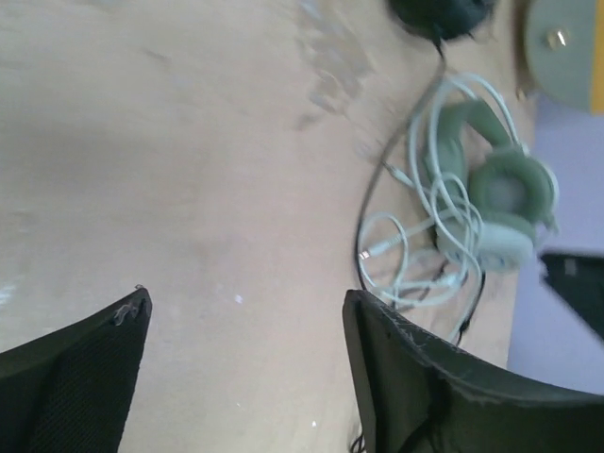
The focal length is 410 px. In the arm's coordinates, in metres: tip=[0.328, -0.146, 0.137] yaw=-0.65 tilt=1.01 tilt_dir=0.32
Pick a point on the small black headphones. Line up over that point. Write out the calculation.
Small black headphones: at (442, 21)
Where the gripper would land: (122, 262)
Offset right in the image ~ 0.263 m
Offset up in the image ~ 0.200 m
Image right, in the arm's axes = (cos(yaw), sin(yaw)) = (cos(-0.65), sin(-0.65)) = (0.796, -0.605)
Image up, in the arm's axes = (-sin(yaw), cos(yaw)) = (0.605, 0.796)
Move = offset right * image right + offset up * image up = 0.263 * (0.796, -0.605) + 0.200 * (0.605, 0.796) = (0.330, 0.000) m
New position = tip + move = (0.328, -0.146) + (0.330, 0.000) = (0.658, -0.146) m
Distance to move = sqrt(0.330**2 + 0.000**2) = 0.330 m
Lined up already (within 0.02 m)? 0.330 >= 0.02, so no
